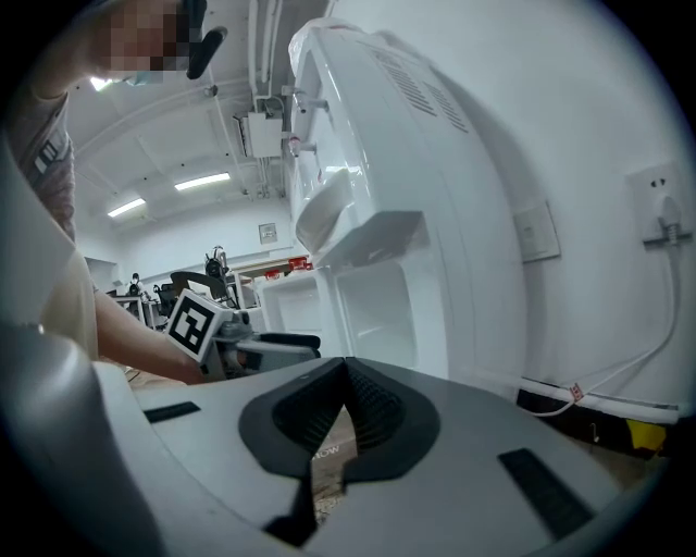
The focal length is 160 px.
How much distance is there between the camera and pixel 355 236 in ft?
0.48

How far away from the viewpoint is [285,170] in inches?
125.20

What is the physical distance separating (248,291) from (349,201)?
426.6 centimetres

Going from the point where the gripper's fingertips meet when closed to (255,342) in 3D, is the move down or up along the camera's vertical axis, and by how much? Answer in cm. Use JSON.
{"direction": "down", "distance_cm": 2.6}

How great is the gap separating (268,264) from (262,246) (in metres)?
2.46

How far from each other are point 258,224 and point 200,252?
172.6cm

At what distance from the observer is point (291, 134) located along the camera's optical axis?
284 mm

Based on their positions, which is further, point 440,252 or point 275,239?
point 275,239

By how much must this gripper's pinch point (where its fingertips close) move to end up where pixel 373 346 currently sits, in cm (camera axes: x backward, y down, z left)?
(-26.0, 11.6, -6.8)

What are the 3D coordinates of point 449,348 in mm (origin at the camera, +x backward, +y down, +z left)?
(-112, 59, -81)

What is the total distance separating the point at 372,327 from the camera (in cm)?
37.0

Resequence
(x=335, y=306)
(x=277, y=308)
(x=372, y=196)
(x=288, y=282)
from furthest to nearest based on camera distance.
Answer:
(x=277, y=308) > (x=288, y=282) > (x=335, y=306) > (x=372, y=196)

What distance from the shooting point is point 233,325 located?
179mm

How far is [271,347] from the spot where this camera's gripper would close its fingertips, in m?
0.09

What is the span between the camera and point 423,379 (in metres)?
0.07

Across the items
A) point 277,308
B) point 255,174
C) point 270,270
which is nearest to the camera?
point 277,308

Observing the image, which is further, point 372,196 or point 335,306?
point 335,306

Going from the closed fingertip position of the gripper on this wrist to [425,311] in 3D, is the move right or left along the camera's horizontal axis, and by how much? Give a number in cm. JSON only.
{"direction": "right", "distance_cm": 7.2}

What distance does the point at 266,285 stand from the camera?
50.4 centimetres

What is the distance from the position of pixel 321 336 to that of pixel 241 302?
1.90 m

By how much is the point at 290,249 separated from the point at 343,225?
439.1cm

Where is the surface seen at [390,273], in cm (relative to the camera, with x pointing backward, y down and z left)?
(-39.7, -0.3, -10.7)

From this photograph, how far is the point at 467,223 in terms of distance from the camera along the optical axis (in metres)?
0.13

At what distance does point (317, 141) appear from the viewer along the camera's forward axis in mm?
285

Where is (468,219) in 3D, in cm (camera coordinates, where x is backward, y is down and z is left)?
(-13.0, -5.2, -11.3)

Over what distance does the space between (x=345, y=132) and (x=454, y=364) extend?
0.21m

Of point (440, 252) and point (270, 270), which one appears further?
point (270, 270)
